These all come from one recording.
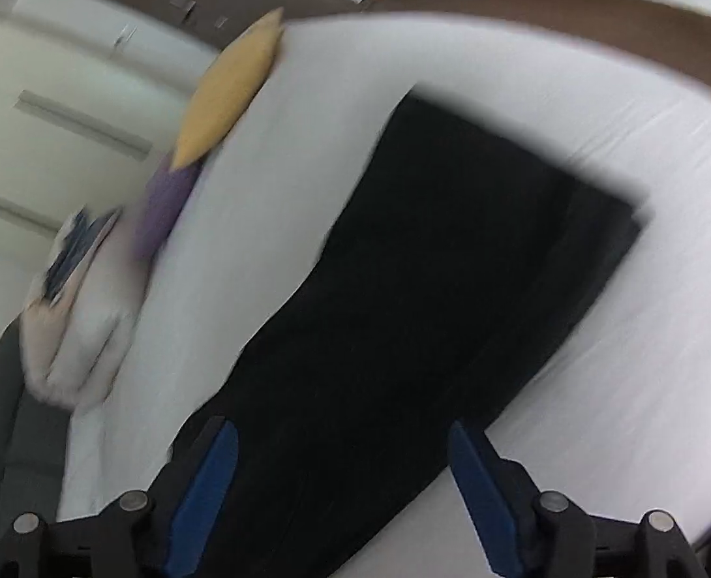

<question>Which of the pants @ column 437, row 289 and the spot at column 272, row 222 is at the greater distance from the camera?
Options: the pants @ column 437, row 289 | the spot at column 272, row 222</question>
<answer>the spot at column 272, row 222</answer>
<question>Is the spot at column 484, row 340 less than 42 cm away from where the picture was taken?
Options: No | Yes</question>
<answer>Yes</answer>
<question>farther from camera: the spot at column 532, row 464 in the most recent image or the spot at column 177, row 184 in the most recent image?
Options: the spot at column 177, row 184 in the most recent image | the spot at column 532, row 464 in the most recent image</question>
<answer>the spot at column 177, row 184 in the most recent image</answer>
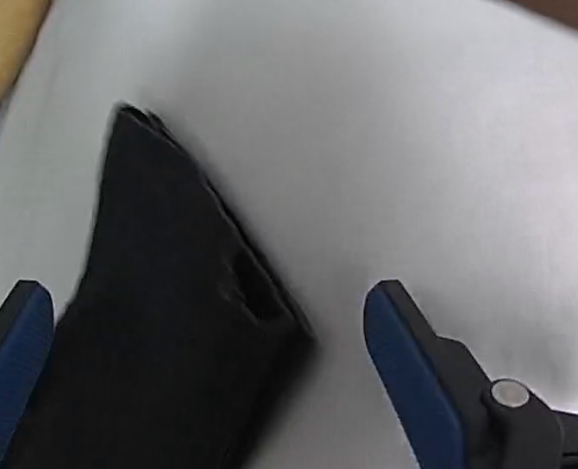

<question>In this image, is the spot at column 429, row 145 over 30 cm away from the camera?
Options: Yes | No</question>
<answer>No</answer>
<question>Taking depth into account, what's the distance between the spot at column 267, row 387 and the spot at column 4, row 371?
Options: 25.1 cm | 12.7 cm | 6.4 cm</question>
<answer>12.7 cm</answer>
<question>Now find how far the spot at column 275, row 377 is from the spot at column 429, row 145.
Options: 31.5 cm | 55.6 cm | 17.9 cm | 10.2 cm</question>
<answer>10.2 cm</answer>
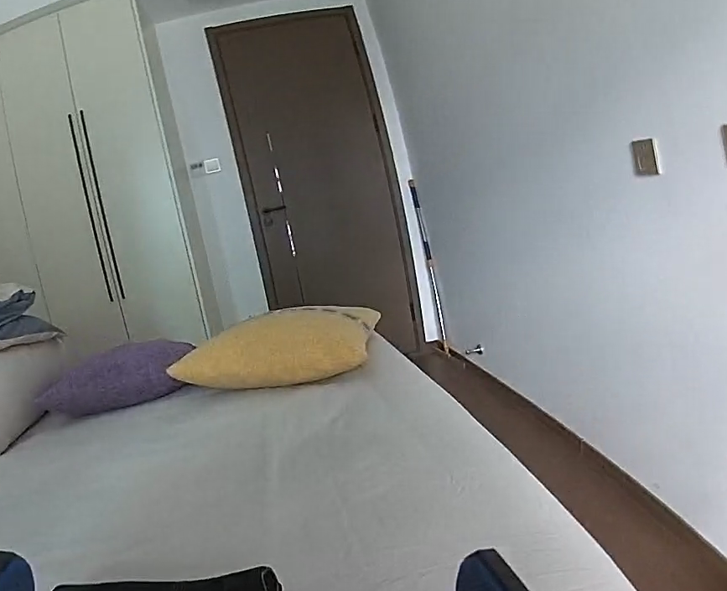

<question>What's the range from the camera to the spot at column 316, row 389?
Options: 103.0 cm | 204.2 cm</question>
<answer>103.0 cm</answer>
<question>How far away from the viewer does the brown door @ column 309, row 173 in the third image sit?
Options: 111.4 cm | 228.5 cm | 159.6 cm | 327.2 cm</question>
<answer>327.2 cm</answer>
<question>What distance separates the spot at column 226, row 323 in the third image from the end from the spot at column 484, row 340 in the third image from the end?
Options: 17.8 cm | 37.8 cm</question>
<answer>37.8 cm</answer>
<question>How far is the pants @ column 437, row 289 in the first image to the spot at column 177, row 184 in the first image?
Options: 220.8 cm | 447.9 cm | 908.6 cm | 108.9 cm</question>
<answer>108.9 cm</answer>
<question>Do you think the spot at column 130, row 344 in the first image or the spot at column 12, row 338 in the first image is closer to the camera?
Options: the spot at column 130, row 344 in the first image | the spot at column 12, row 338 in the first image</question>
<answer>the spot at column 130, row 344 in the first image</answer>
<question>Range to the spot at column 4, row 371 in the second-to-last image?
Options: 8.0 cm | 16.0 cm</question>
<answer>8.0 cm</answer>
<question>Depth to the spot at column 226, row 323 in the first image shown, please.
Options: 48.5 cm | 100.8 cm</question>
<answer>48.5 cm</answer>
